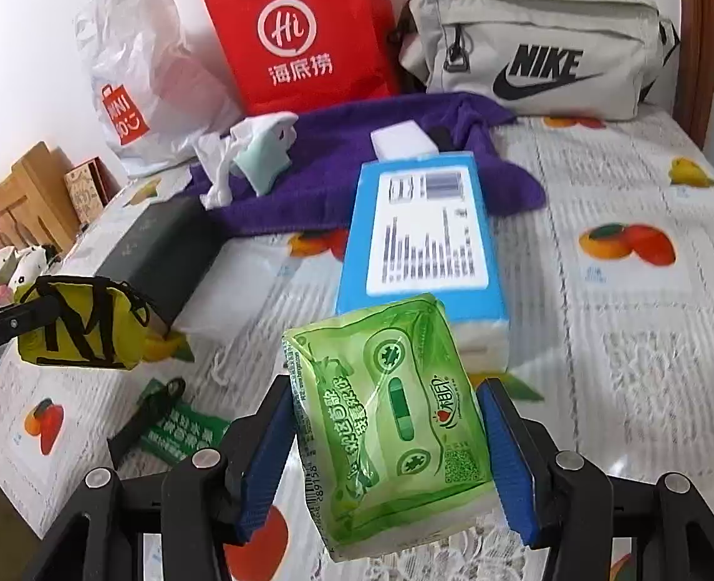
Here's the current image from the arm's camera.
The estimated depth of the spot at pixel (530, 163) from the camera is 34.6 centimetres.
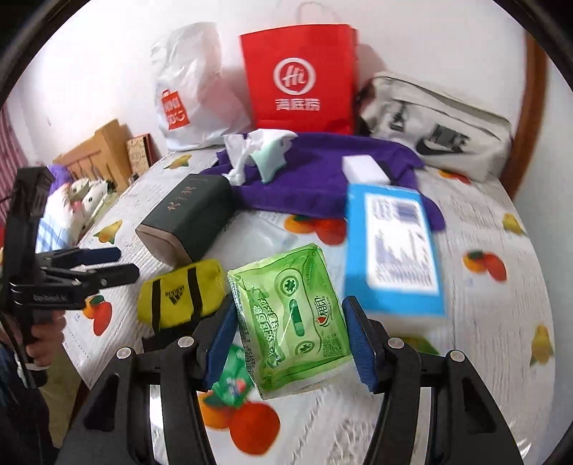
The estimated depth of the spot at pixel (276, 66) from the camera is 34.3 centimetres.
